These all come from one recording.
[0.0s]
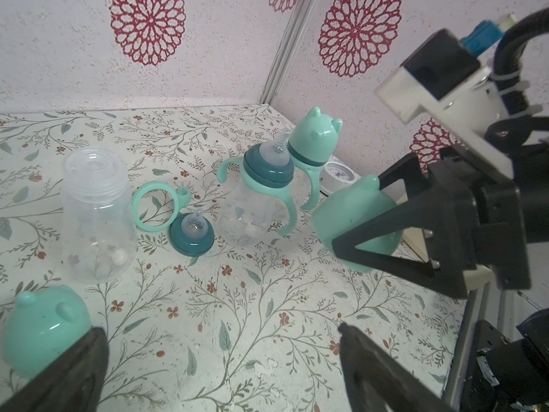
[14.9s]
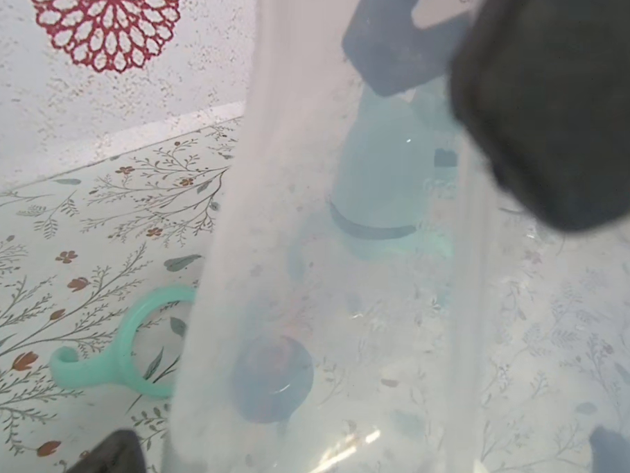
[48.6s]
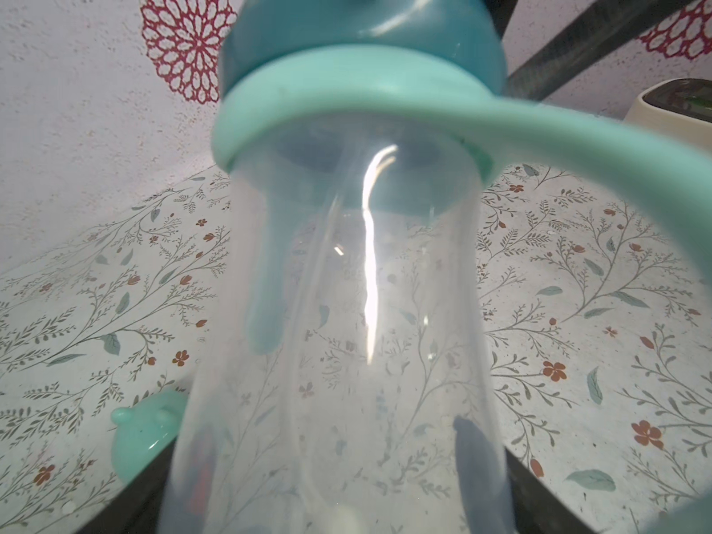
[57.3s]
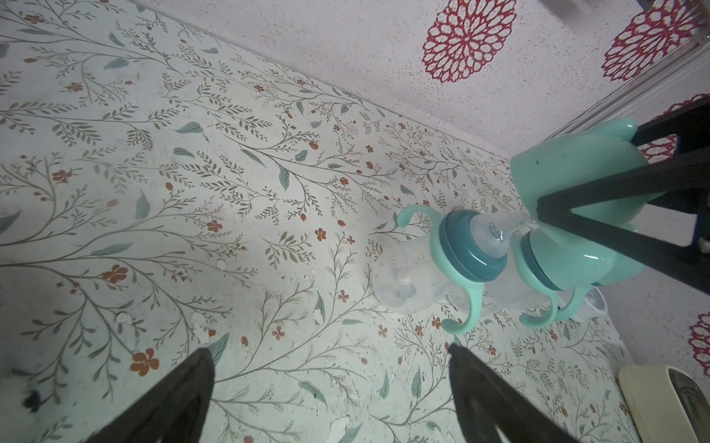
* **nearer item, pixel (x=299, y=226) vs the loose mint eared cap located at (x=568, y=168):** The loose mint eared cap located at (x=568, y=168).
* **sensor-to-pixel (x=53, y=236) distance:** 8.1 inches.
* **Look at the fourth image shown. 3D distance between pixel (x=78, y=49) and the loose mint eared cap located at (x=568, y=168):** 19.5 inches.
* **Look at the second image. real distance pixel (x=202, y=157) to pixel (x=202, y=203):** 3.6 inches.
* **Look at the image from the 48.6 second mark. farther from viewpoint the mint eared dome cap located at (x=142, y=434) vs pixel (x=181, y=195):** Pixel (x=181, y=195).
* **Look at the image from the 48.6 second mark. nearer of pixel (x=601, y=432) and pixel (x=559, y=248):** Pixel (x=601, y=432).
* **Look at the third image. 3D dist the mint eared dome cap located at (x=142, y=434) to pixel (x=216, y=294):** 6.5 inches.
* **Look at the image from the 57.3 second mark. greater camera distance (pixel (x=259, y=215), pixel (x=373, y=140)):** Pixel (x=373, y=140).
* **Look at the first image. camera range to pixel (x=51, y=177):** 12.0 inches.
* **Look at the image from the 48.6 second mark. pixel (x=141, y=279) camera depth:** 14.7 inches.
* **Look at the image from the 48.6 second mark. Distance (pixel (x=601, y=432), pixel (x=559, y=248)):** 7.2 inches.
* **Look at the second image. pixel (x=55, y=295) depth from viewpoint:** 16.4 inches.
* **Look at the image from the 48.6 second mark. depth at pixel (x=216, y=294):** 13.7 inches.
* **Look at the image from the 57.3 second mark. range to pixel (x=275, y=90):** 16.1 inches.
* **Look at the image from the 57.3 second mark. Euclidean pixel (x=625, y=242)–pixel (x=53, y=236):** 15.5 inches.
